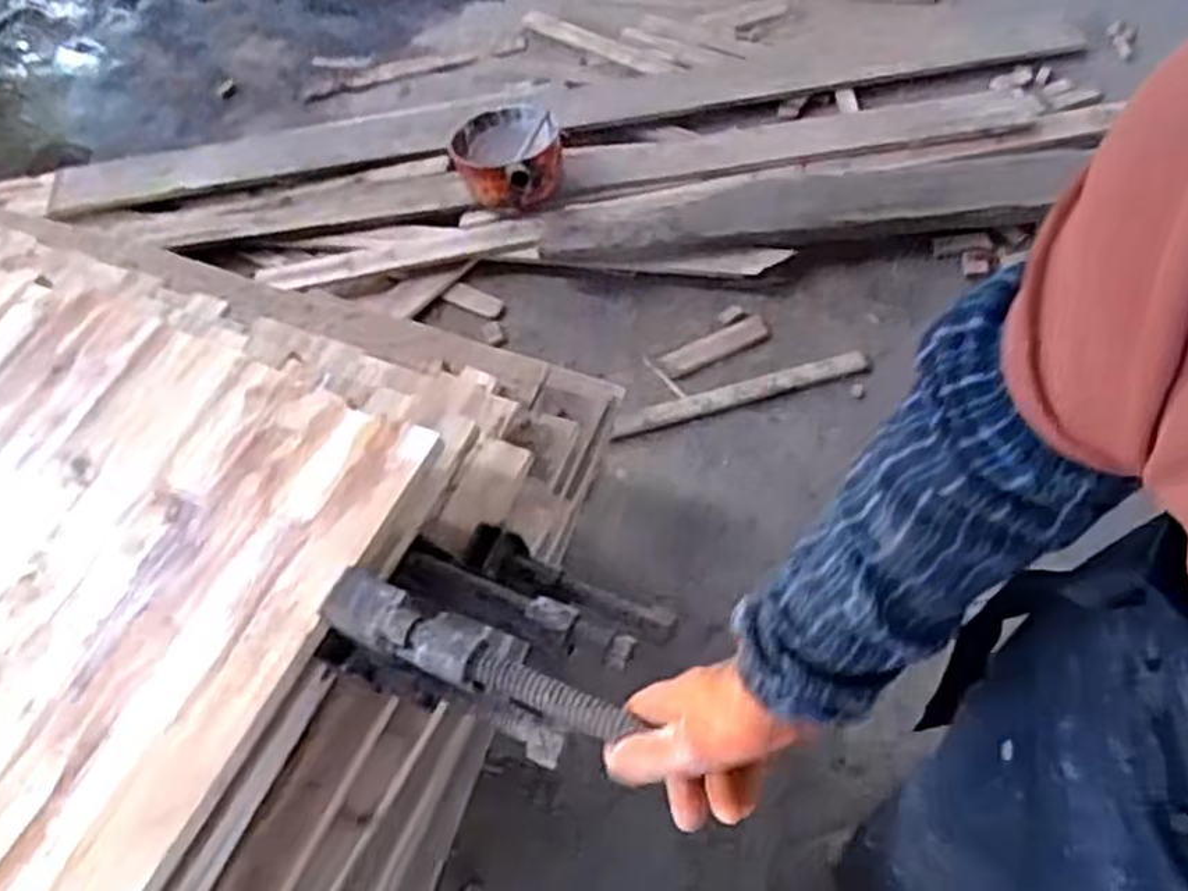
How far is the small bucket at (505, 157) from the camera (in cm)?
183.6
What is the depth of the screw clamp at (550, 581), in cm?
85.6
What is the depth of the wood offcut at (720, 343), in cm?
176.1
